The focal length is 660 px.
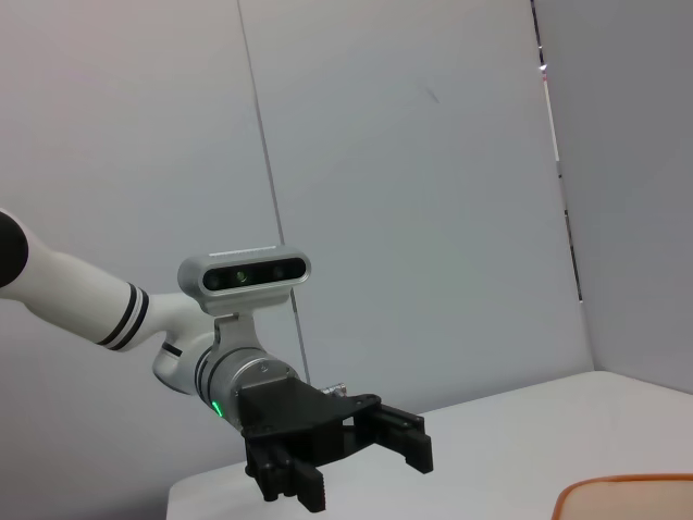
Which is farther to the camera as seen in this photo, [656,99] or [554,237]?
[554,237]

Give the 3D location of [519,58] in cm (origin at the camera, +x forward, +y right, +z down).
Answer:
(97.7, 25.5, -29.8)

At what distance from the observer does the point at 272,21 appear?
0.90 metres

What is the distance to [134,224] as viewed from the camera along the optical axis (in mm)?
872

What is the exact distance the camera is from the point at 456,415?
926mm

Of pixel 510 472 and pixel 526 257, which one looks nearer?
pixel 510 472

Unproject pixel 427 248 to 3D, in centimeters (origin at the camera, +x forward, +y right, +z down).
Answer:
(96.6, 11.9, -1.7)

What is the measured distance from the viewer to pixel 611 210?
0.91m

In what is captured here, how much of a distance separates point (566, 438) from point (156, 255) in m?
0.56

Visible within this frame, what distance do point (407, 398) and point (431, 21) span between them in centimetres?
54.9

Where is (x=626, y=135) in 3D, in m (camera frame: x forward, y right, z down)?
(0.845, 0.357, -0.159)

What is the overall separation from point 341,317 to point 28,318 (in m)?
0.40

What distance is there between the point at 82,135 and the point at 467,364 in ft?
2.05

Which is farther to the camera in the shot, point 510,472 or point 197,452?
point 197,452

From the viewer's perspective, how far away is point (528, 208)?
99.6 centimetres

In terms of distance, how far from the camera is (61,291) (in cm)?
52.9

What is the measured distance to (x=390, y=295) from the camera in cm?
95.8

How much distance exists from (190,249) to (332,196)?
20.8 centimetres

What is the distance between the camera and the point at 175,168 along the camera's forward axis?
34.62 inches

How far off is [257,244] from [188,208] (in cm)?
10.3

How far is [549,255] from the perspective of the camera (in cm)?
100.8
